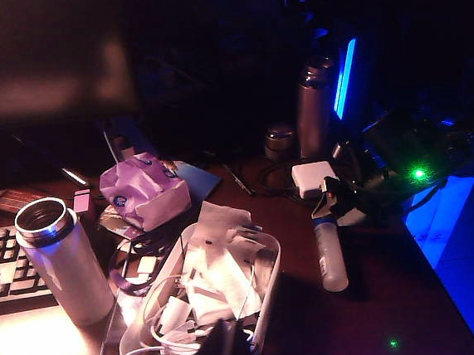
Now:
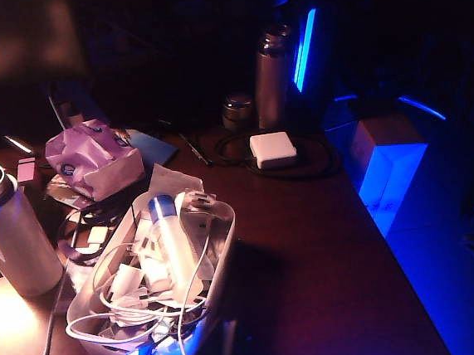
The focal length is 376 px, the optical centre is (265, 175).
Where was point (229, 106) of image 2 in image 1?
[271, 137]
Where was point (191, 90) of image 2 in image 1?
[233, 121]
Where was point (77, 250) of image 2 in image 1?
[127, 279]
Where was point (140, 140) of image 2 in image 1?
[186, 171]
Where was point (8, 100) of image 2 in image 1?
[65, 134]
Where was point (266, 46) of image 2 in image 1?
[308, 78]
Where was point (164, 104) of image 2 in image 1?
[208, 135]
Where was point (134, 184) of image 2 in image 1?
[181, 215]
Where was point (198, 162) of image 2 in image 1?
[241, 192]
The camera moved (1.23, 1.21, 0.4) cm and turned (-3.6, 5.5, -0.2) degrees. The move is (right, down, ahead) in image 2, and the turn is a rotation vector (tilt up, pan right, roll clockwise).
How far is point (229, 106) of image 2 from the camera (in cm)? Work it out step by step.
Same point in image 1: (271, 137)
Lens distortion: small
Corrected for the turn = (271, 137) rotated by (3.6, -5.5, 0.2) degrees = (235, 113)
Parallax in y = 113 - 106 = 7 px, too small to triangulate
Depth by eye: about 78.9 cm
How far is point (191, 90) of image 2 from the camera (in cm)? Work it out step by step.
Same point in image 1: (233, 121)
Lens distortion: small
Corrected for the turn = (233, 121) rotated by (3.6, -5.5, 0.2) degrees = (196, 96)
Parallax in y = 96 - 90 = 6 px, too small to triangulate
Depth by eye: about 92.3 cm
